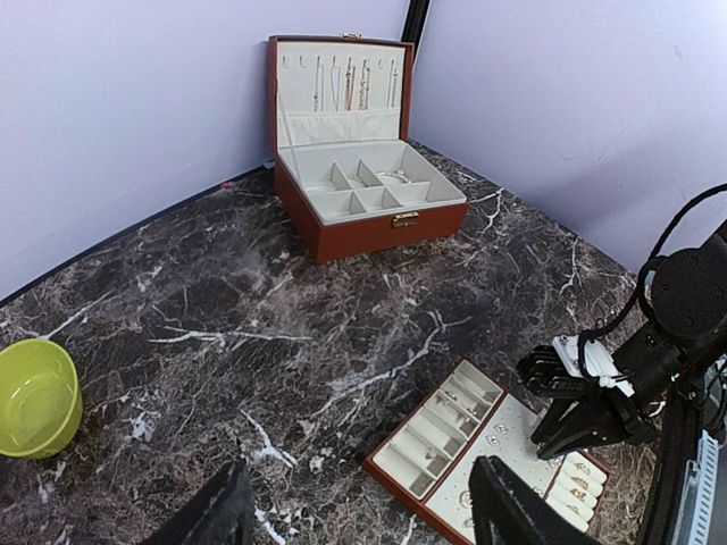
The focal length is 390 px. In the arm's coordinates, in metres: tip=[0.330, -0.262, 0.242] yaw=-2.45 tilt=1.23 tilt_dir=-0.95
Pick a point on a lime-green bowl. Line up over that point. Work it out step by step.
Lime-green bowl: pixel (41, 405)
Spot straight below the gripper: below the picture
Gap right in the picture ≈ -0.260 m
Gap up in the picture ≈ 0.080 m
Picture right, in the arm's axes = (cos(yaw), sin(yaw)) = (cos(-2.45), sin(-2.45)) = (-0.770, -0.638)
Picture up, in the arm's axes = (-sin(yaw), cos(yaw)) = (0.638, -0.770)
Move = gap right × picture right + gap up × picture up = -0.260 × (-0.770, -0.638) + 0.080 × (0.638, -0.770) = (0.251, 0.104) m
Goal = tip + move = (0.330, -0.262) + (0.251, 0.104) = (0.581, -0.158) m
Distance to move = √(0.251² + 0.104²) = 0.272 m
Lined up before moving (within 0.02 m)? 0.272 ≥ 0.02, so no
